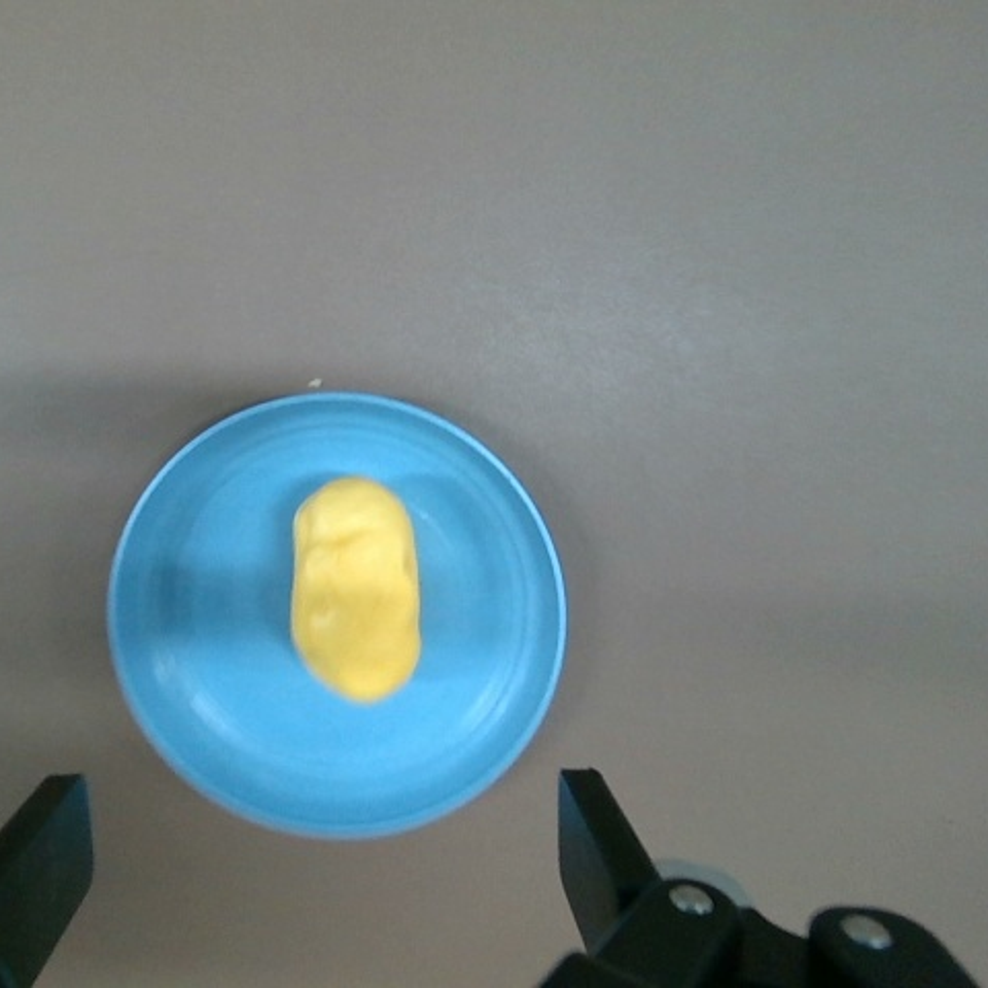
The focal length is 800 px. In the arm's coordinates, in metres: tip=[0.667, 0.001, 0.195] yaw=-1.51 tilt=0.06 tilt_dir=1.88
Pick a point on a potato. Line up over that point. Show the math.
Potato: at (357, 587)
Spot straight below the gripper: (371, 596)
Error right in the image ≈ -0.006 m
Error up in the image ≈ 0.003 m
Image right, in the arm's axes = (cos(yaw), sin(yaw)) = (cos(-1.51), sin(-1.51)) = (0.061, -0.998)
Image up, in the arm's axes = (-sin(yaw), cos(yaw)) = (0.998, 0.061)
Move = error right × image right + error up × image up = -0.006 × (0.061, -0.998) + 0.003 × (0.998, 0.061) = (0.003, 0.006) m
Goal = tip + move = (0.667, 0.001) + (0.003, 0.006) = (0.670, 0.007) m
Length of the move = √(0.003² + 0.006²) = 0.007 m
Lined up before the move (within 0.02 m)? 0.007 < 0.02, so yes
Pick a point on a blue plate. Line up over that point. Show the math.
Blue plate: at (190, 680)
Spot straight below the gripper: (371, 596)
Error right in the image ≈ -0.086 m
Error up in the image ≈ -0.050 m
Image right, in the arm's axes = (cos(yaw), sin(yaw)) = (cos(-1.51), sin(-1.51)) = (0.061, -0.998)
Image up, in the arm's axes = (-sin(yaw), cos(yaw)) = (0.998, 0.061)
Move = error right × image right + error up × image up = -0.086 × (0.061, -0.998) + (-0.050) × (0.998, 0.061) = (-0.055, 0.083) m
Goal = tip + move = (0.667, 0.001) + (-0.055, 0.083) = (0.612, 0.084) m
Length of the move = √((-0.055)² + 0.083²) = 0.100 m
Lined up before the move (within 0.02 m)? 0.100 ≥ 0.02, so no
